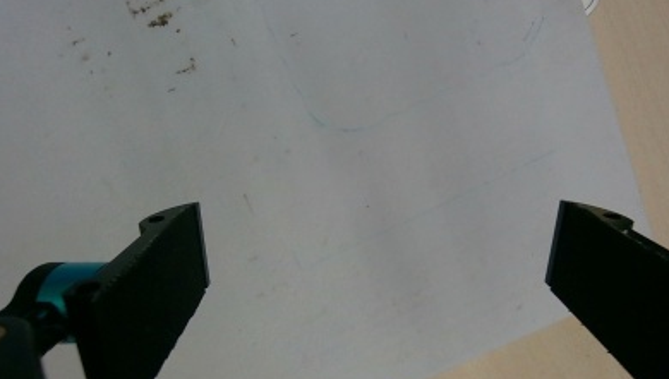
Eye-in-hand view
**What's the depth of point (289, 57) in this frame in cm? Reply in plain English.**
24.8cm or so.

**Point (9, 67) is how far from point (347, 74) in cm? Reply in plain English.**
About 21.7cm apart.

**what's the real distance point (362, 124) to point (24, 143)
I need it in cm. Reply in plain English.**
Estimated: 22.4cm.

**How much distance lies between point (289, 57) and point (458, 12), point to point in cm? Reply in plain English.**
Approximately 11.9cm.

**What's the depth to point (93, 28) in cm? Reply in plain English.**
Roughly 23.8cm.

**How far off is point (24, 143) from whoever took this picture in cm? Reply in plain English.**
The depth is 24.4cm.

**Depth of point (347, 74) from the viewer in cm? Reply in plain English.**
Roughly 25.2cm from the viewpoint.

**What's the range from the camera to point (362, 124) in cm? Reply in plain English.**
Estimated at 25.7cm.

